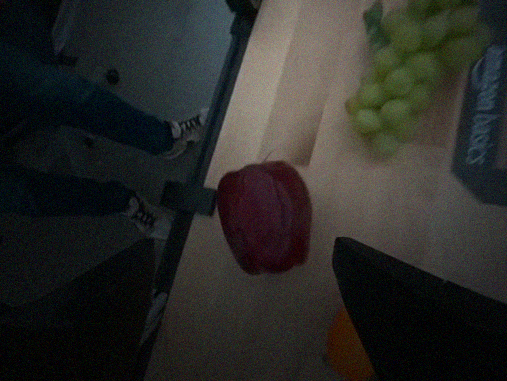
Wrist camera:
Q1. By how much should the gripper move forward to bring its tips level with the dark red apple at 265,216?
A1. Still 11.7 cm.

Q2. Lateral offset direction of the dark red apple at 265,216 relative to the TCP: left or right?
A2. Right, as far as I can tell.

